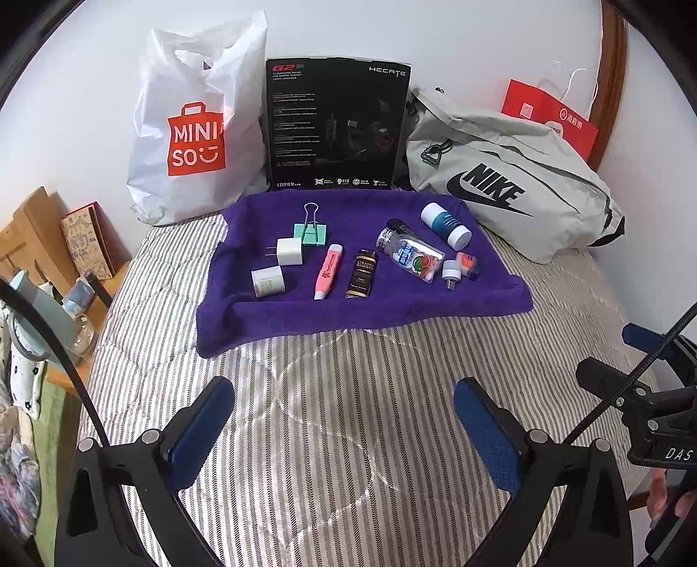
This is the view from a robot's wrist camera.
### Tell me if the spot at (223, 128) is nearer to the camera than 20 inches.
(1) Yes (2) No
1

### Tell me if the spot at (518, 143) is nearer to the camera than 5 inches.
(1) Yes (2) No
2

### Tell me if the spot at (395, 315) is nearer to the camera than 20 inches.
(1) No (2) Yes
2

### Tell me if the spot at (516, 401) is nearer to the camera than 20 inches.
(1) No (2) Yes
2

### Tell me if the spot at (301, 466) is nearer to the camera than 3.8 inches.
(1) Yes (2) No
2

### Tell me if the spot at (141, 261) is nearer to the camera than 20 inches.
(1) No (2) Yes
2

